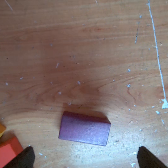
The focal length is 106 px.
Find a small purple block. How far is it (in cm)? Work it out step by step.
Location: (84, 128)
Edges: (60, 124), (109, 132)
Apparent span = √((109 − 60)² + (132 − 124)²) = 50 px
Physical span ≈ 5.9 cm
Distance from the camera = focal length × physical span ÷ apparent span = 106 × 5.9 ÷ 50 = 12.5 cm
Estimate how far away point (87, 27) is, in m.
0.126
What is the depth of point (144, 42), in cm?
13.2
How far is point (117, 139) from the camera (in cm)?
14.5
